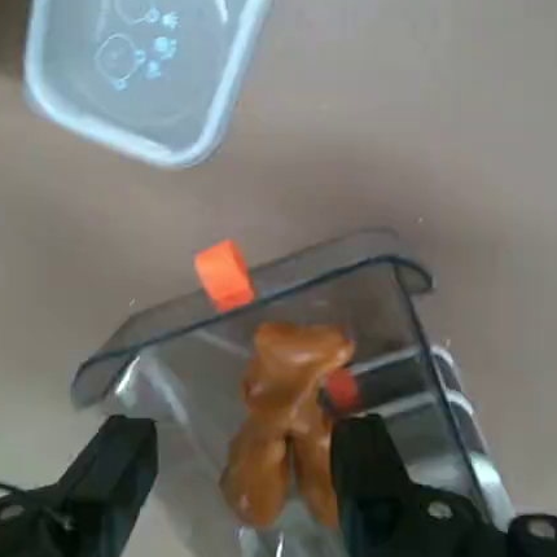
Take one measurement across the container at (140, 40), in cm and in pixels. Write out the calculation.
True size ~ 12.3 cm
Edge pixels: (26, 62), (246, 62)
Apparent size = 246 - 26 = 220 px
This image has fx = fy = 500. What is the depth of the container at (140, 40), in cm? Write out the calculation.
Distance = focal length * true size / apparent size = 500 * 12.3 / 220 = 28.0 cm
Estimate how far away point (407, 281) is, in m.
0.302
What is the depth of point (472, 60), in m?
0.253
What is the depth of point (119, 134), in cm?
28.4
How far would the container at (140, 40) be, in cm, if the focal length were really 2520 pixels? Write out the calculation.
Distance = focal length * true size / apparent size = 2520 * 12.3 / 220 = 140.9 cm
